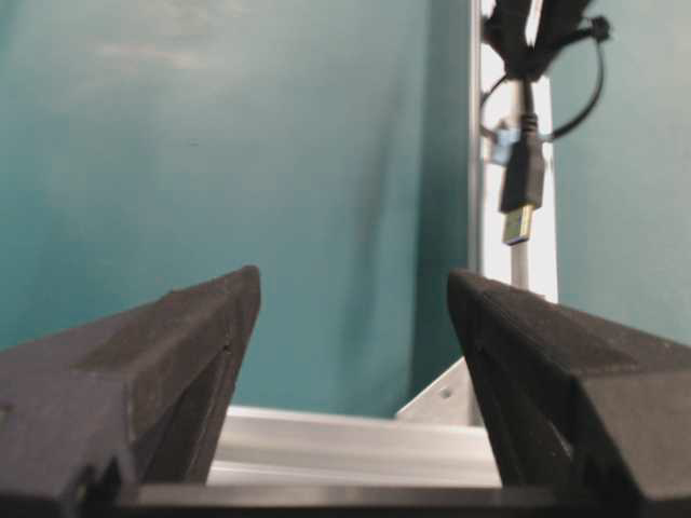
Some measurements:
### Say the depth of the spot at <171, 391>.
10.0 centimeters

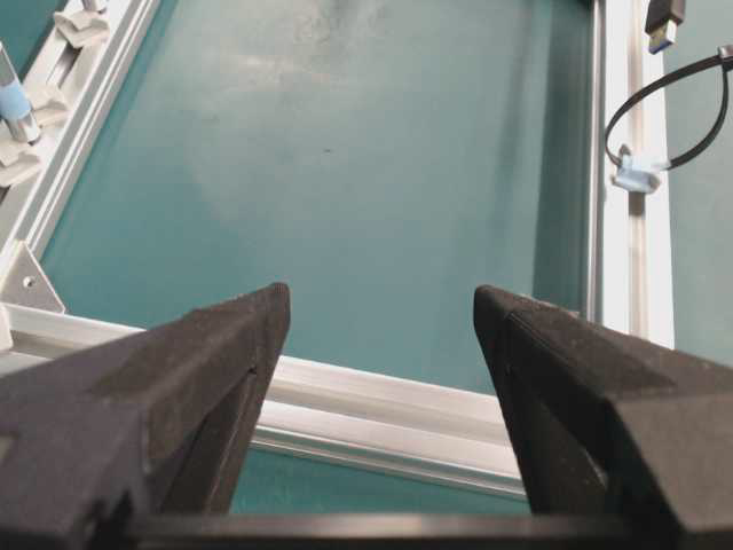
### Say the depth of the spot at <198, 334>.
11.9 centimeters

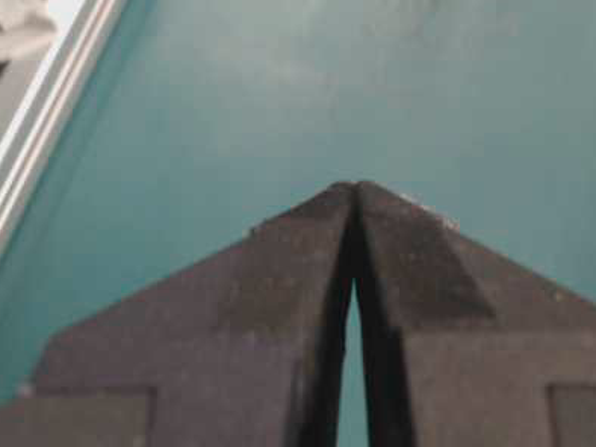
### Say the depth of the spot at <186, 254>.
12.3 centimeters

